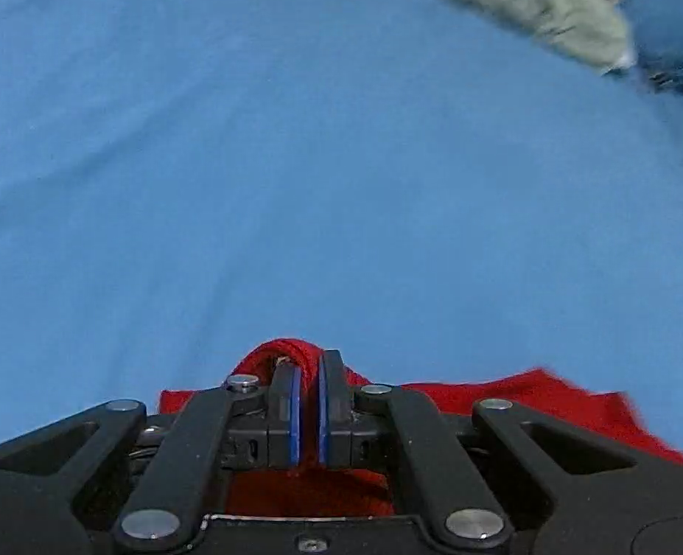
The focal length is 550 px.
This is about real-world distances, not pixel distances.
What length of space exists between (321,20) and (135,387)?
0.502 m

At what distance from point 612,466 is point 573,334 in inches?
12.09

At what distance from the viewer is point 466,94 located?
58.2 cm

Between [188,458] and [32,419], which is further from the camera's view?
[32,419]

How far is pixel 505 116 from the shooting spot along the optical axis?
0.577m

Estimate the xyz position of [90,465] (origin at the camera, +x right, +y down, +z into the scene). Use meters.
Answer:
(-0.037, 0.029, 0.073)

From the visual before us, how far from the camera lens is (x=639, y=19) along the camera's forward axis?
3.525 ft

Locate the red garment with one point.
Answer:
[555,405]

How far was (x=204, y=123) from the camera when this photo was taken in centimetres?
36.9

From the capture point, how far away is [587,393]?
0.318m

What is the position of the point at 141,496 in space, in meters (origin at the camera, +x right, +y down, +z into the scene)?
(-0.027, 0.030, 0.067)

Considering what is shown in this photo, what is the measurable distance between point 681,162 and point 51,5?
0.886 meters

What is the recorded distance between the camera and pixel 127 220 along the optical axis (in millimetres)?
285

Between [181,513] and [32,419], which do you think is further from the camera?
[32,419]

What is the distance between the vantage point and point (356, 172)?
1.301 ft

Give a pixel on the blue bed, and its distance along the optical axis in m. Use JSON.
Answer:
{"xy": [246, 172], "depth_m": 0.351}

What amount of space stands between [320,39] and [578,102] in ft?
1.383

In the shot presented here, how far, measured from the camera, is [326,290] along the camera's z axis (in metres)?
0.307

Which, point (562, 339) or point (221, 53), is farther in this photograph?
point (221, 53)
